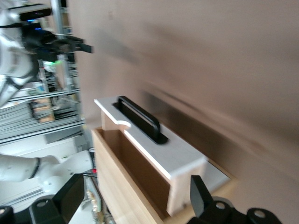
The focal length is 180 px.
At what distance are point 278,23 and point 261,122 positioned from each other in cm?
15.8

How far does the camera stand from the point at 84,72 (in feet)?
4.003

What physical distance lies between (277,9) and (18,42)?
0.568m

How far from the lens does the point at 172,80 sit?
49.0cm

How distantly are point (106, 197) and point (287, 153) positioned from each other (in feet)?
1.666

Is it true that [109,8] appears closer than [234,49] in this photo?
No

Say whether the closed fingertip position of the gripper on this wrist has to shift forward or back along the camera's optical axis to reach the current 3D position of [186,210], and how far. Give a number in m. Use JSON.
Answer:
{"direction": "forward", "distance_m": 0.149}

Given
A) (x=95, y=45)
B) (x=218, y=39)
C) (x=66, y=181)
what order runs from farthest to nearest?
(x=95, y=45) → (x=66, y=181) → (x=218, y=39)

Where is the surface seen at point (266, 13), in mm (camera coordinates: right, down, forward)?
(176, -151, 273)

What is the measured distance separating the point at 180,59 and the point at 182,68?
2.3cm

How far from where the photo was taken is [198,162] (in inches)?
10.78

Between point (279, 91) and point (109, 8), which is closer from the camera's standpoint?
point (279, 91)

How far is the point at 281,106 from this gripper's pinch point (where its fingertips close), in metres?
0.259

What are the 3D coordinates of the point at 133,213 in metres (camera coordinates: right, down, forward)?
(-0.035, 0.211, 0.376)

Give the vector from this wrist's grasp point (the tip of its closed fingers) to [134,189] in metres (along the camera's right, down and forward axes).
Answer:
(-0.020, 0.089, 0.183)

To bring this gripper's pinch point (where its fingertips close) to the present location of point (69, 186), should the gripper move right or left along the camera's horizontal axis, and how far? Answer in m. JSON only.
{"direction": "left", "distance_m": 0.046}

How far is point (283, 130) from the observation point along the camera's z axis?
29.0 cm

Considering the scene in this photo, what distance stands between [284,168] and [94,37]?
933 mm

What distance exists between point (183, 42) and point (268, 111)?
0.783ft

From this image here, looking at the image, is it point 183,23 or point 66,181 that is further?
point 66,181

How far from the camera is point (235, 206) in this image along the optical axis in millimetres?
406

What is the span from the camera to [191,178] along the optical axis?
0.142m

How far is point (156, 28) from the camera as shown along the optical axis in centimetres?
49.5

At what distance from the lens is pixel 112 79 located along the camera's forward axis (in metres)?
0.848

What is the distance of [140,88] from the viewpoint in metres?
0.645

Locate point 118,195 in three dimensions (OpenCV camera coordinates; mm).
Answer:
(-78, 204, 441)

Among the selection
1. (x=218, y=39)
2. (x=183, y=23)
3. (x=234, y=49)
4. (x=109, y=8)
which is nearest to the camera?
(x=234, y=49)
